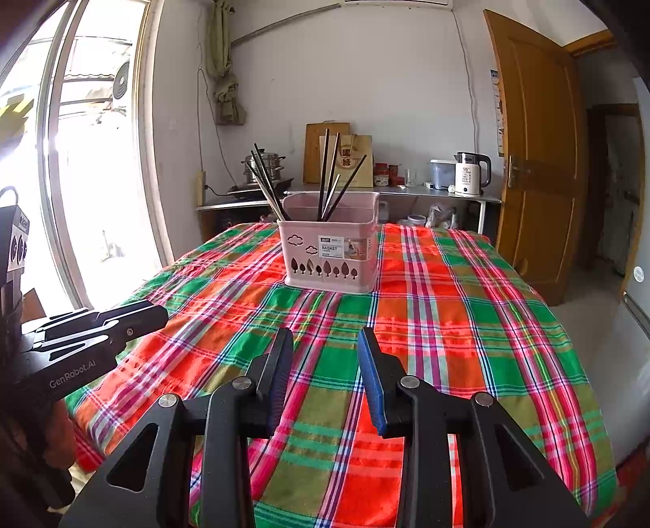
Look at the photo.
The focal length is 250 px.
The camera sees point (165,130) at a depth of 108.1 cm.
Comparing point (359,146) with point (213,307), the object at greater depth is point (359,146).
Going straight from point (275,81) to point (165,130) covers 88.6 cm.
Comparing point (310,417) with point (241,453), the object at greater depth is point (310,417).
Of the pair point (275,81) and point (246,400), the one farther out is point (275,81).
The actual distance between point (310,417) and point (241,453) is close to 16.4 cm.
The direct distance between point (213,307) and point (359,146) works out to 128.9 cm.
